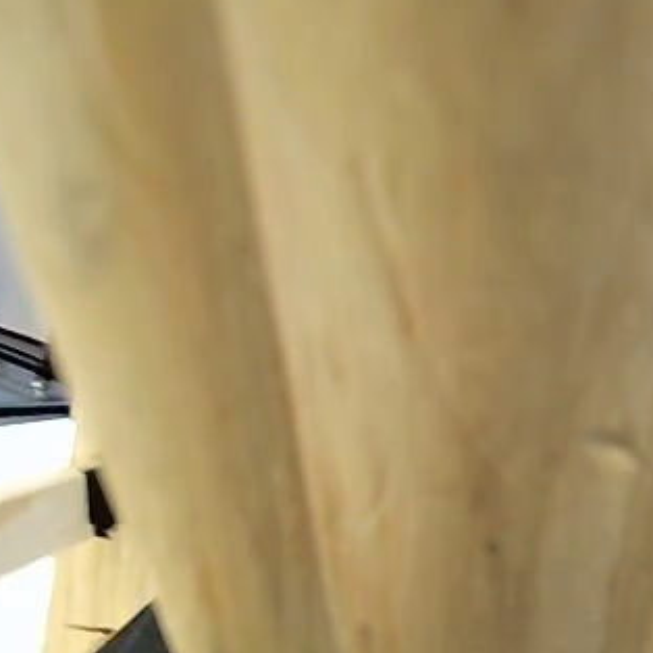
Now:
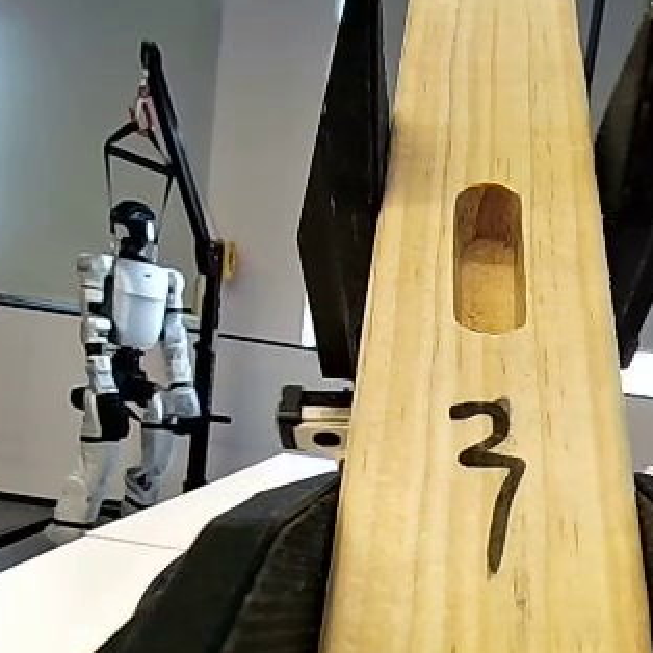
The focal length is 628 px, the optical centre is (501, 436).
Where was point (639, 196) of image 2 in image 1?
moved
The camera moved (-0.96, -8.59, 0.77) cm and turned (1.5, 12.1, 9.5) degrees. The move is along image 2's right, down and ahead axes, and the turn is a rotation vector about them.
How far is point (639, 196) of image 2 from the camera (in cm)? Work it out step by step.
Same point in image 1: it moved, so can't triangulate
Estimated depth ~ 10.5 cm
